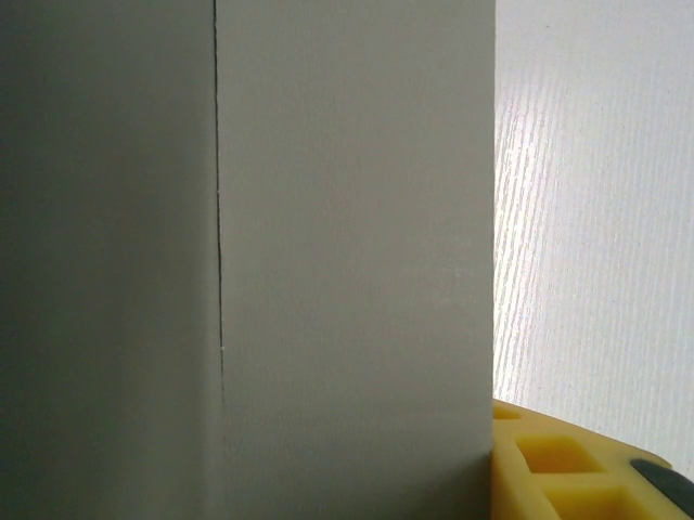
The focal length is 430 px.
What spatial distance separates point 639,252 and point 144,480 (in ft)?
0.659

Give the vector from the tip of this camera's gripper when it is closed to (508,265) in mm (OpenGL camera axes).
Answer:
(65, 32, -80)

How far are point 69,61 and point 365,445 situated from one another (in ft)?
0.218

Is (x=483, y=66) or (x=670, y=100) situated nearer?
(x=483, y=66)

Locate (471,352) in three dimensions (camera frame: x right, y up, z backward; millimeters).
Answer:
(19, -14, -64)

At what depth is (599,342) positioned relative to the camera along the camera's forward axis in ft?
0.592

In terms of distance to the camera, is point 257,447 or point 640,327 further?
point 640,327

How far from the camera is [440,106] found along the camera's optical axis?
0.061 meters

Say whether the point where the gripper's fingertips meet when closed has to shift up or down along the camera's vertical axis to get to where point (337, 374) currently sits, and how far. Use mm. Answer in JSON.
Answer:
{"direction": "up", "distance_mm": 18}

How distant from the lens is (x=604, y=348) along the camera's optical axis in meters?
0.181

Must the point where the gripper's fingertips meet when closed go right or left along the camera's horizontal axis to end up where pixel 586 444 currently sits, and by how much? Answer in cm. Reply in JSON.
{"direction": "right", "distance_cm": 3.6}

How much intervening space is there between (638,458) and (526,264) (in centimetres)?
12.1

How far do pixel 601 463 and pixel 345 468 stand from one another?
0.037 metres

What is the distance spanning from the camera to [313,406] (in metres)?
0.061

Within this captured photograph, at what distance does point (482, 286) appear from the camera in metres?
0.064

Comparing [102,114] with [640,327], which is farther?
[640,327]

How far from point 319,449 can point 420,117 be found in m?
0.050

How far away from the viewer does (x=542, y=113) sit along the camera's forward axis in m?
0.173

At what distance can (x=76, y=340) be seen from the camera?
5.7cm

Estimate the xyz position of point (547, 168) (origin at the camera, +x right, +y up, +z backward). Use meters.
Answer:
(0.084, 0.038, -0.174)

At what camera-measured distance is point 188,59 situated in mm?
57

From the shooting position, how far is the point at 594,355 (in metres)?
0.180

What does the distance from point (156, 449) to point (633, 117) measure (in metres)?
0.211

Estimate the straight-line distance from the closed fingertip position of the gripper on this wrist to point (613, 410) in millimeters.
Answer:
149

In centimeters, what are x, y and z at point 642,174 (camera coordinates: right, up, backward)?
(12.8, 3.7, -18.1)
